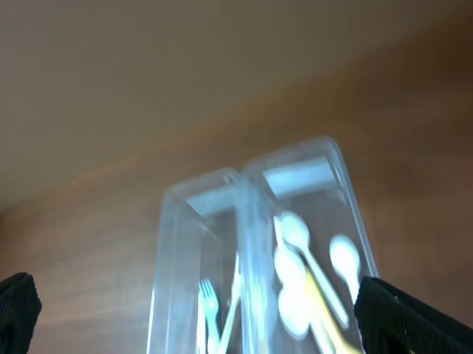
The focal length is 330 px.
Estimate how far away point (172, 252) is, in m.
0.488
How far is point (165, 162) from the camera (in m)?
0.718
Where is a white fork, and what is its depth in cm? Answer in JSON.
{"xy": [210, 298], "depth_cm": 48.1}
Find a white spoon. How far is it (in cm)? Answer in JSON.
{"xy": [345, 257], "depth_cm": 41.2}
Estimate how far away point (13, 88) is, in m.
0.651
